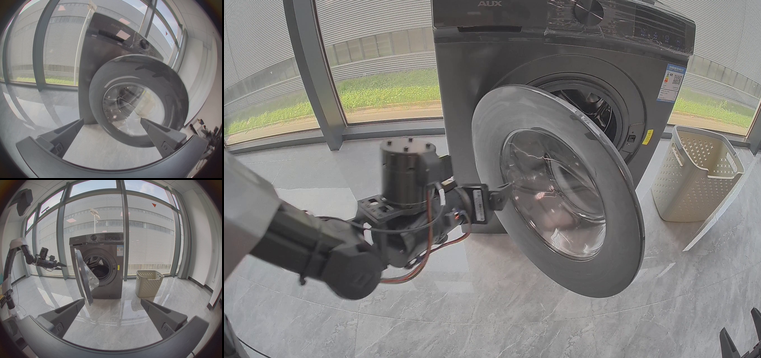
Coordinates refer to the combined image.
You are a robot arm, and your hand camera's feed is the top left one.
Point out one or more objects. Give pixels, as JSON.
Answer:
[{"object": "door glass", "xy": [131, 109]}]

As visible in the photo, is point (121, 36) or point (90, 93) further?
point (90, 93)

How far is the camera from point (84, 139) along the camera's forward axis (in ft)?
1.38

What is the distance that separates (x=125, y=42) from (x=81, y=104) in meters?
0.43

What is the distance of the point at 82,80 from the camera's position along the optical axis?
0.942ft

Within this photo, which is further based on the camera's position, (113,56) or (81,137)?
(81,137)

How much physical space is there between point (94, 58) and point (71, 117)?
0.66 metres

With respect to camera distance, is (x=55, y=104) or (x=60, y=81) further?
(x=60, y=81)

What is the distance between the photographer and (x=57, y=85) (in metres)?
0.80

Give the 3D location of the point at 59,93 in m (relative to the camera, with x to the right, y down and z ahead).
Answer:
(-0.789, 0.077, 0.758)

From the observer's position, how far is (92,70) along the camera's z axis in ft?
0.91

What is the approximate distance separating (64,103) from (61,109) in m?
0.10

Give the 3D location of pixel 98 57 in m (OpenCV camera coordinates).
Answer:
(-0.053, -0.140, 0.251)

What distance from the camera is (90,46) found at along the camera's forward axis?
0.698 ft

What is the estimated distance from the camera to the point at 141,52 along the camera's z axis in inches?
11.08

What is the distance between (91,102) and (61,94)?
2.558ft

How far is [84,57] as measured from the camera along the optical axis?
0.23 meters

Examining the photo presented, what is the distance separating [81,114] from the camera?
431mm
